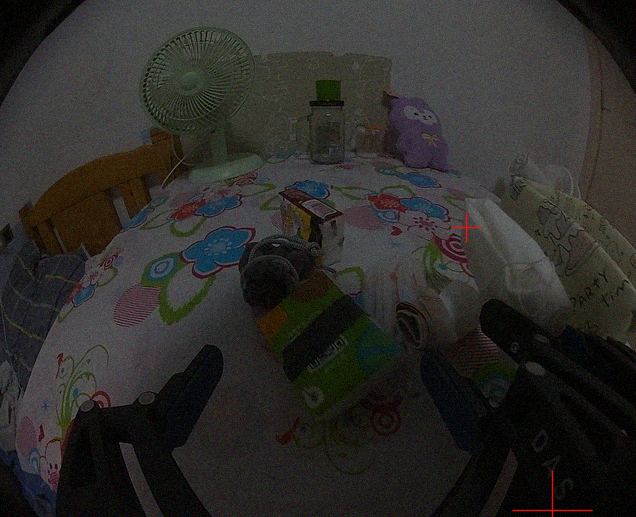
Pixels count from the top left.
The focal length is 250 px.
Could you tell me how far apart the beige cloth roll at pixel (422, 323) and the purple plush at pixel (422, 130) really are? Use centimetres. 51.8 centimetres
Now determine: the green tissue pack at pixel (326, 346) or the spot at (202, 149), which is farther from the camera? The spot at (202, 149)
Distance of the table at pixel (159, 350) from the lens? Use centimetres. 14.4 centimetres
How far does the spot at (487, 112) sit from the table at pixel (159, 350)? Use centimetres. 92.0 centimetres
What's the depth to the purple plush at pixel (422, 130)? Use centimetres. 44.3 centimetres
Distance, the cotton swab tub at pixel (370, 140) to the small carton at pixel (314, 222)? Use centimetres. 42.9 centimetres
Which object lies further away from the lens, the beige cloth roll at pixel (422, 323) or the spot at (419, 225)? The spot at (419, 225)
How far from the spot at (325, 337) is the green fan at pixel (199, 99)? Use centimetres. 41.6 centimetres
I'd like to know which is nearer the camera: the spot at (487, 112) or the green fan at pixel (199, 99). The green fan at pixel (199, 99)
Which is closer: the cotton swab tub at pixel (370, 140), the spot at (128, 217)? The cotton swab tub at pixel (370, 140)
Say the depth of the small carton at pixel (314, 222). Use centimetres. 18.6 centimetres
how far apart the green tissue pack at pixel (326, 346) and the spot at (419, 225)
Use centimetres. 21.7 centimetres
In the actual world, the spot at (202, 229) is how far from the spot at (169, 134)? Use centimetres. 41.0 centimetres
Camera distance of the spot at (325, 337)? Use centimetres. 11.8 centimetres
